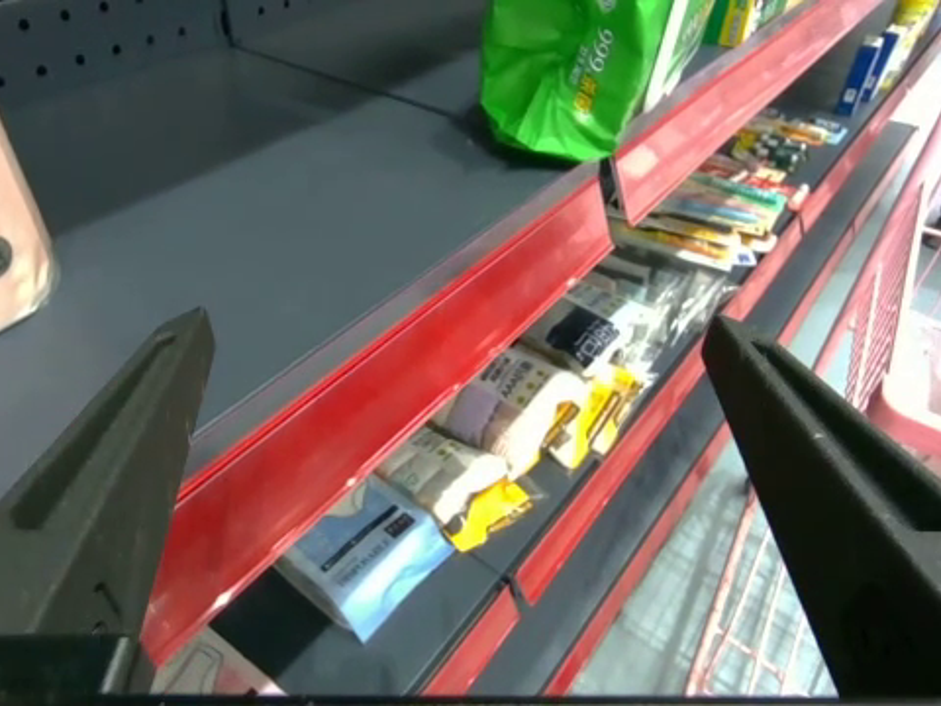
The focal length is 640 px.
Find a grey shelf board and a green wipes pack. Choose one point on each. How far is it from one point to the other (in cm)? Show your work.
Grey shelf board: pixel (261, 195), depth ≈ 30.3 cm
Green wipes pack: pixel (569, 50), depth ≈ 28.8 cm
Difference across the image ≈ 15.5 cm
Depth difference = 30.3 − 28.8 = 1.5 cm
Distance = √(difference across the image² + depth difference²) = √(15.5² + 1.5²) = 15.6 cm
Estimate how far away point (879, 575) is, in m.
0.079
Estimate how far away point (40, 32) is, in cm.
37.1
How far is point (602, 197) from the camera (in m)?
0.330
